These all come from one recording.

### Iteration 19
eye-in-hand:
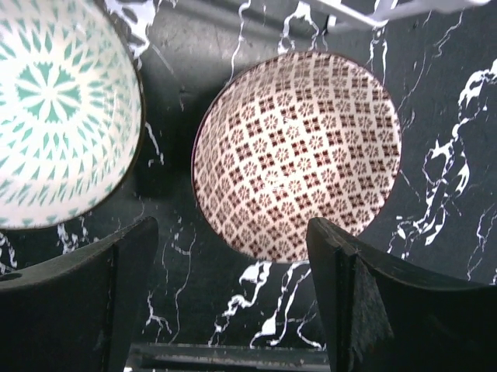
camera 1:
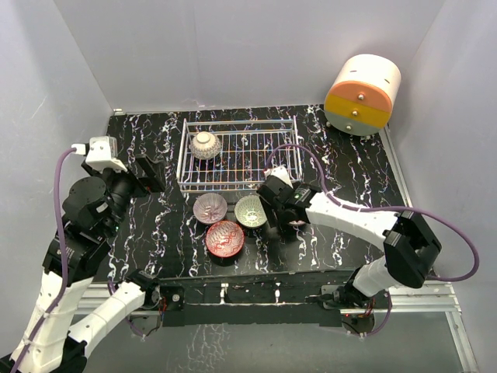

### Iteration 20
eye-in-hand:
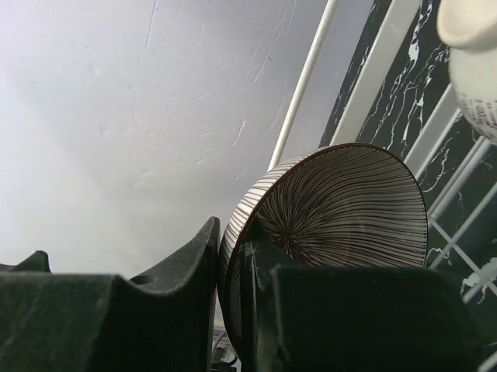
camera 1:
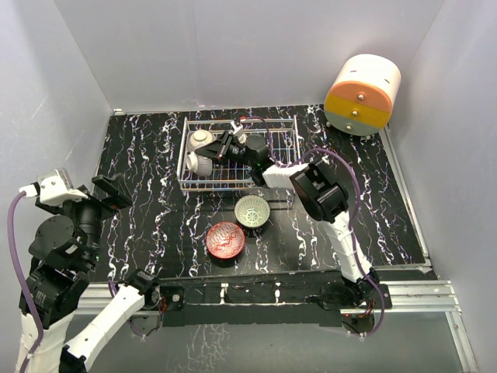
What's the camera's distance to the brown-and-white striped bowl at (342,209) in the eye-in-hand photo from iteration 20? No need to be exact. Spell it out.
Eighteen centimetres
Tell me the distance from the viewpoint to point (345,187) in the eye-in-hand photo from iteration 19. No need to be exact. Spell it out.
Twenty centimetres
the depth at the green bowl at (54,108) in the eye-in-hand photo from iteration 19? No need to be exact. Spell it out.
Seventeen centimetres
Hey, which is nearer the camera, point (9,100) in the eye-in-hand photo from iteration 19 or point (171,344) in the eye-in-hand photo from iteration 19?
Point (9,100) in the eye-in-hand photo from iteration 19
